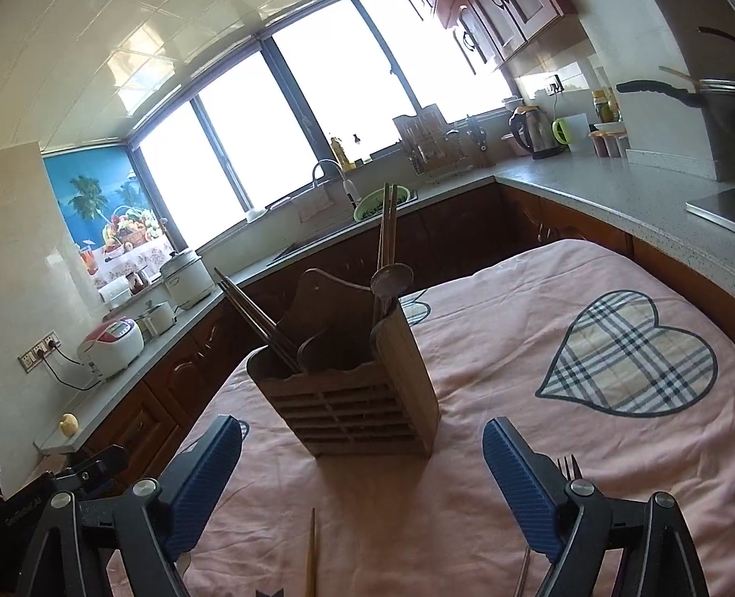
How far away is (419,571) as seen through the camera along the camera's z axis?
0.559 ft

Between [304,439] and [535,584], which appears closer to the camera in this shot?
[535,584]

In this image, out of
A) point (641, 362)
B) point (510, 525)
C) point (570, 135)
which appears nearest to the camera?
point (510, 525)

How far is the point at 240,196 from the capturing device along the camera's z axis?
2.351 m

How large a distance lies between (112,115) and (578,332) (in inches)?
106.50

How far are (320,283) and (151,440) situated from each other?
1084mm

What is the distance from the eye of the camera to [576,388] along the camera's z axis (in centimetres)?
25.3

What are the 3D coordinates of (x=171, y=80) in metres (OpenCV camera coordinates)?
(-1.402, -1.644, 1.738)

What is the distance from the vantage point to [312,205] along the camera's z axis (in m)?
2.141

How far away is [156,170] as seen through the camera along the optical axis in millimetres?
2205

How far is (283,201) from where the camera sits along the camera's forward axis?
220.2 cm

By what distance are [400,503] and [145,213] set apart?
2619mm

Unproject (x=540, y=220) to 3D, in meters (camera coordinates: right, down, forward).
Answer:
(0.514, -0.242, 0.882)

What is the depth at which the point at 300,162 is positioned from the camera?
2347mm

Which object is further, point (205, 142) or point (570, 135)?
point (205, 142)

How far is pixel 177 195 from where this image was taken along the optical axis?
2.315 metres

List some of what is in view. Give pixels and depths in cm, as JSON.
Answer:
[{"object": "wooden utensil holder", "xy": [353, 388], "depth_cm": 25.8}, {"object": "spoon", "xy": [392, 280], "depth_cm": 25.5}, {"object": "light wooden chopstick", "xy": [311, 583], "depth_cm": 18.4}]

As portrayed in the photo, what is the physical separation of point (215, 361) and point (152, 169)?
1.916m
